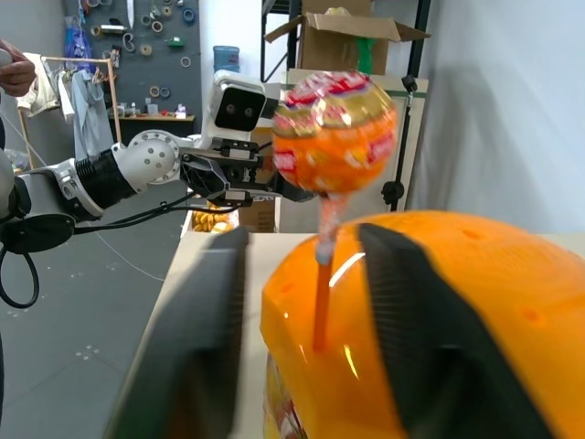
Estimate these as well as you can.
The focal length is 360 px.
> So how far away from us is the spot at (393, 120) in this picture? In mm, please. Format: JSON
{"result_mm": 88}
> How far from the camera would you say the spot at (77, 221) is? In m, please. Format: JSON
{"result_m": 0.385}
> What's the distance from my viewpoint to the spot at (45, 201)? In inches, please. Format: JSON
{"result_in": 14.0}
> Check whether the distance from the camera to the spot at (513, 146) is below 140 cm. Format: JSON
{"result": true}
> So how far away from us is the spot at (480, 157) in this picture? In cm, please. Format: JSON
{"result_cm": 105.9}
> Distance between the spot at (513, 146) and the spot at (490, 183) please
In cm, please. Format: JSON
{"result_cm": 12.5}
